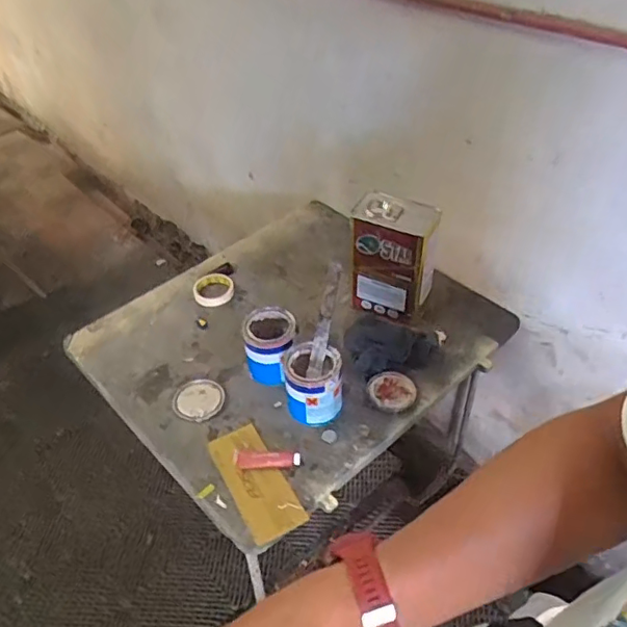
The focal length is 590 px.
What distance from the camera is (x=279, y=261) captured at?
1536mm

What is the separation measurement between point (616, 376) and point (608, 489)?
0.955 metres

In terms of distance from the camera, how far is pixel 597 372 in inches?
49.58

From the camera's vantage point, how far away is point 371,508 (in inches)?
65.75

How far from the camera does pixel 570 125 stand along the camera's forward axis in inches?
37.61

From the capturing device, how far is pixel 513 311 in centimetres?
131.9

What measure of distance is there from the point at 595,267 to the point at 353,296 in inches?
19.46

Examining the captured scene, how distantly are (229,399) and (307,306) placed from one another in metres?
0.307

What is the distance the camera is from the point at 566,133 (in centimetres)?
97.2

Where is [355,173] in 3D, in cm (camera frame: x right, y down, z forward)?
(10.7, -36.1, 151.3)

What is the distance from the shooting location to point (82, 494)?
1.725 meters

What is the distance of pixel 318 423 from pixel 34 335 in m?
1.514

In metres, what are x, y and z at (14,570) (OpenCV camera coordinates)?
(-0.800, 0.686, 1.570)

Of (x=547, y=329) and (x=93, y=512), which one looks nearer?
(x=547, y=329)

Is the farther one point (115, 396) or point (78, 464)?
point (78, 464)

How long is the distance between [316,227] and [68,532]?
3.582ft

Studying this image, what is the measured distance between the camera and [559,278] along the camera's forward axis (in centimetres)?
121.5

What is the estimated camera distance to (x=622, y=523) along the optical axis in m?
0.389

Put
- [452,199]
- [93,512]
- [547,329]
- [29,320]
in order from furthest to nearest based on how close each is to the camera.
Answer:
[29,320] > [93,512] > [547,329] > [452,199]

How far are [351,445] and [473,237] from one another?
0.517m

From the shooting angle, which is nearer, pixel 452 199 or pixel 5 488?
pixel 452 199

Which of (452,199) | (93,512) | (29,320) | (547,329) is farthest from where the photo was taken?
(29,320)

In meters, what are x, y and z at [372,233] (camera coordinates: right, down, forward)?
(0.116, -0.157, 1.150)
